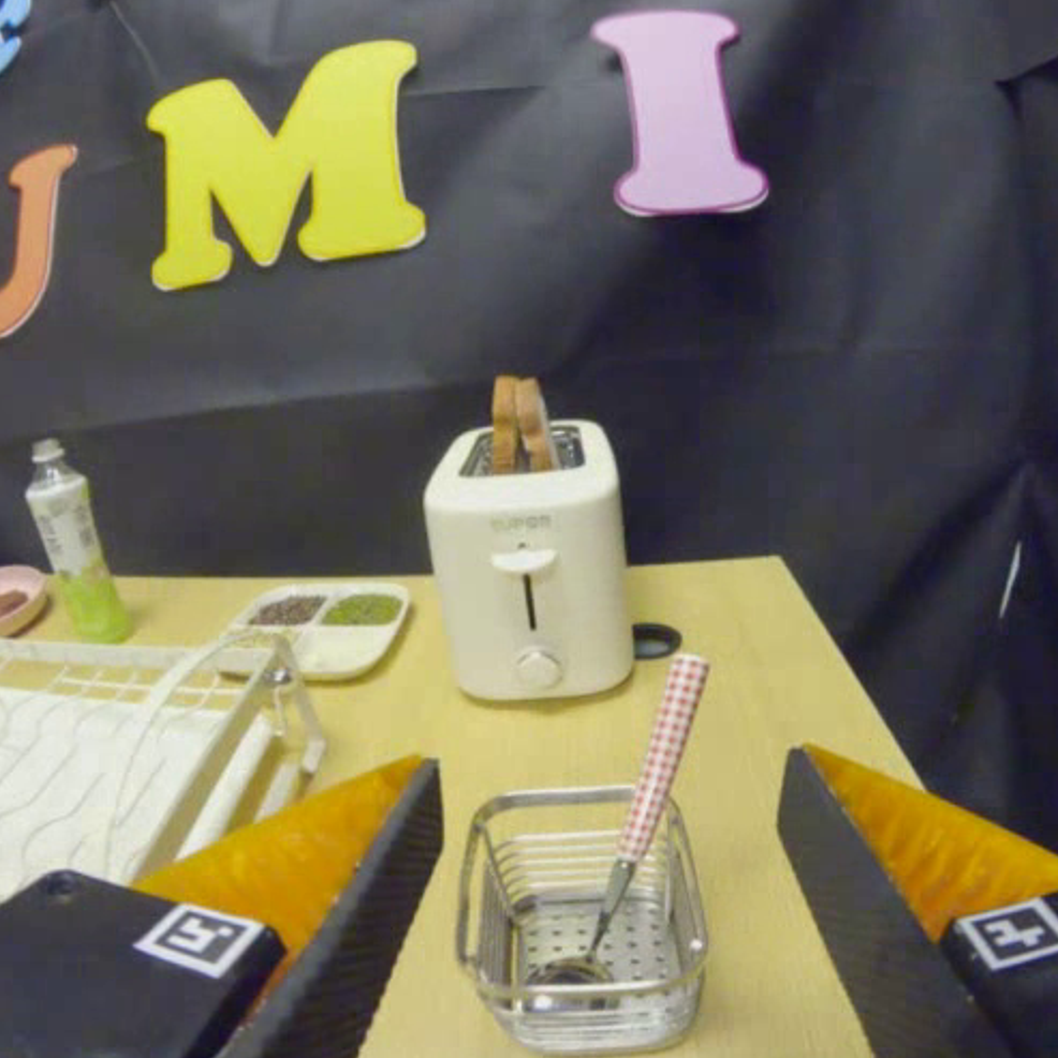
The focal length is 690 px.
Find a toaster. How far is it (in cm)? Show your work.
Pixel: (524, 531)
Endpoints: (432, 570), (622, 554)
Size in pixels = √((622 - 432)² + (570 - 554)²) = 191 px
True size ≈ 11.6 cm
Distance = focal length · true size / size in pixels = 690 · 11.6 / 191 = 41.9 cm
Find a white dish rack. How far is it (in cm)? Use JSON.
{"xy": [67, 756], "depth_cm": 31.7}
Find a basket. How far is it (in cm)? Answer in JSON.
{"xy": [563, 880], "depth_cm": 25.8}
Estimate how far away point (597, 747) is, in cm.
37.8
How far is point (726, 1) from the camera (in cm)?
57.8
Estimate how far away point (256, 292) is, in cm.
65.0
